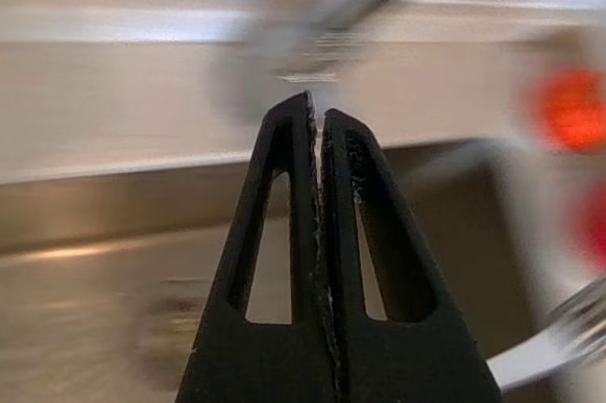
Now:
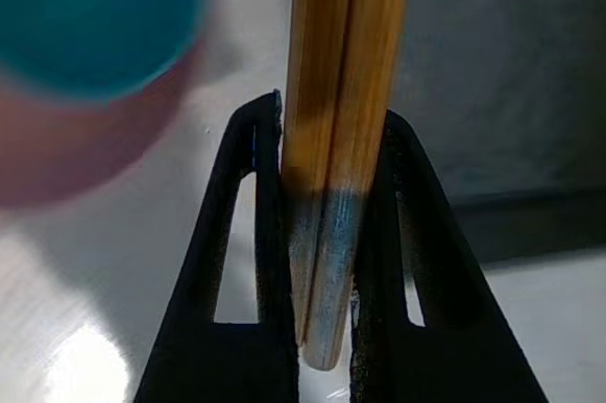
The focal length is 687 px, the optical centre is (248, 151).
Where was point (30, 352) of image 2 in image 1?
out of view
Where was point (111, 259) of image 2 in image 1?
out of view
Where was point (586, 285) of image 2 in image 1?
out of view
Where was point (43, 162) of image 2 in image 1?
out of view
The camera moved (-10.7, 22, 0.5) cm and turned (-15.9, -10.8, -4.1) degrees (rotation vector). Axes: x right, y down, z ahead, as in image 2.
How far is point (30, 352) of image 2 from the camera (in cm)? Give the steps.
Same point in image 1: out of view, so can't triangulate
Estimated depth ~ 34.0 cm
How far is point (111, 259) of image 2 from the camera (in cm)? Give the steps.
Same point in image 1: out of view, so can't triangulate
Estimated depth ~ 35.1 cm
